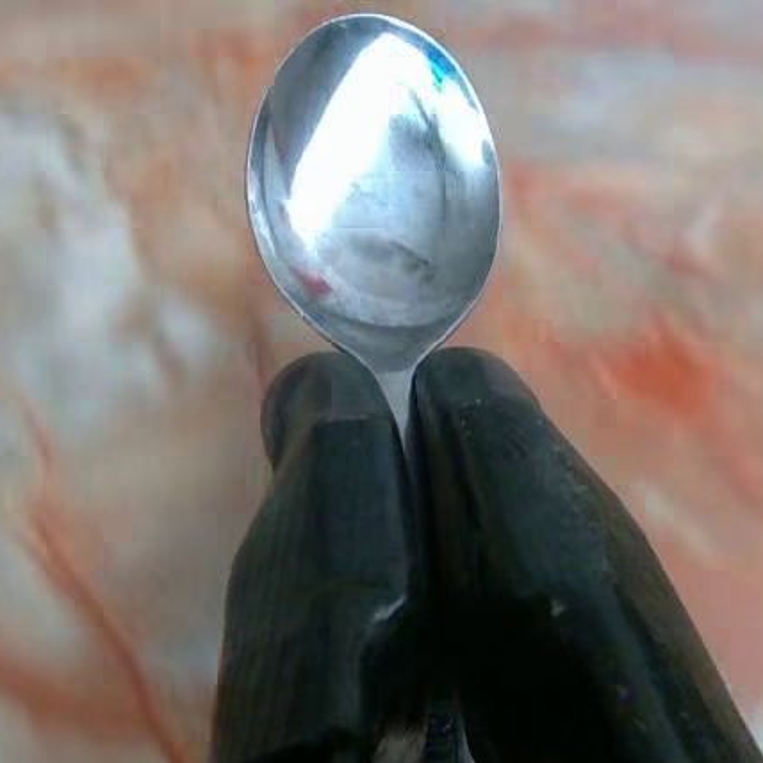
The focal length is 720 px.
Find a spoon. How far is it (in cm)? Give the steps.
Location: (377, 188)
Endpoints: (304, 319), (448, 54)
Span in pixels = √((448 - 304)² + (319 - 54)²) = 302 px
Real span ≈ 4.6 cm
Distance from the camera = focal length × real span / span in pixels = 720 × 4.6 / 302 = 11.0 cm
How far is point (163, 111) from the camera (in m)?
0.235
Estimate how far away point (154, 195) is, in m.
0.197
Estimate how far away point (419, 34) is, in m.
0.107
